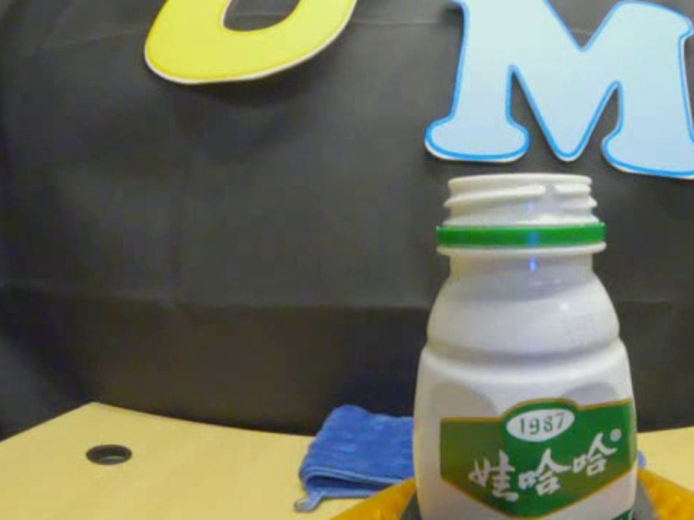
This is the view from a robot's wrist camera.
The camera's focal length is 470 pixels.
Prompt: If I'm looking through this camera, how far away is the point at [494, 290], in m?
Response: Close to 0.090 m.

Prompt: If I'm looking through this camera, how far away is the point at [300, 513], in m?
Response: Close to 0.359 m.

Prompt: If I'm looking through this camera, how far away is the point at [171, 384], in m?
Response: Close to 0.590 m.

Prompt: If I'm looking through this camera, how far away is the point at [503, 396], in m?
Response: Close to 0.083 m.

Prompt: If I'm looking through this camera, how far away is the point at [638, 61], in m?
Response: Close to 0.506 m.

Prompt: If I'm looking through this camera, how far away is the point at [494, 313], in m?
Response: Close to 0.088 m.

